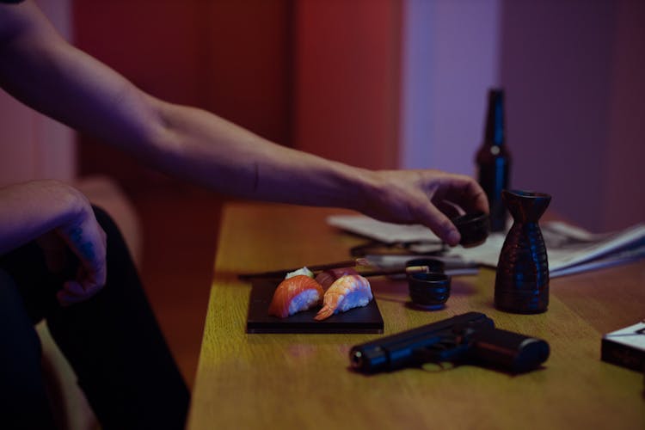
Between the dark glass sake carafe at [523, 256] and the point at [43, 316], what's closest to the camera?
dark glass sake carafe at [523, 256]
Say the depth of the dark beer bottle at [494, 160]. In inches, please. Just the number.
79.1
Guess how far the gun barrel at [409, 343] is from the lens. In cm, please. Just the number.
125.0
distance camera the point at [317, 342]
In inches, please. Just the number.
52.1
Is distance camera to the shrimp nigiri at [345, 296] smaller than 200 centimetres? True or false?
True
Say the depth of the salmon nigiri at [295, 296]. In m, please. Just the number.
1.387
